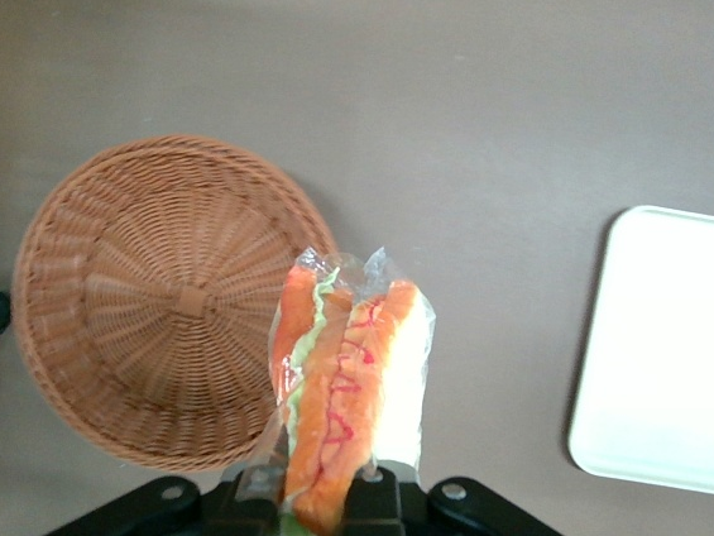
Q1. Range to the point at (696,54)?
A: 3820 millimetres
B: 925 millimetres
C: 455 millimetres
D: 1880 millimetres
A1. C

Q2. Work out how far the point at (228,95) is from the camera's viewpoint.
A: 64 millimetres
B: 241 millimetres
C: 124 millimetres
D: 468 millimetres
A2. D

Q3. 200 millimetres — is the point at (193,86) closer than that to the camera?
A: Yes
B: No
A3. B

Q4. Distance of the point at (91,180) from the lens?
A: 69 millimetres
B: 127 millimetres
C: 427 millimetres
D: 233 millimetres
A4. C

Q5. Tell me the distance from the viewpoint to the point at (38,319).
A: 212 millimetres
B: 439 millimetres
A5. B

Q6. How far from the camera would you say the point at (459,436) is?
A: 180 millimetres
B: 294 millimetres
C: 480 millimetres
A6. C

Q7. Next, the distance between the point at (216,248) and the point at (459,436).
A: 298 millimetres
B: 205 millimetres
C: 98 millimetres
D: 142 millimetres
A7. A

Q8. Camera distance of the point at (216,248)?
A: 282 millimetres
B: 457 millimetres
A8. B

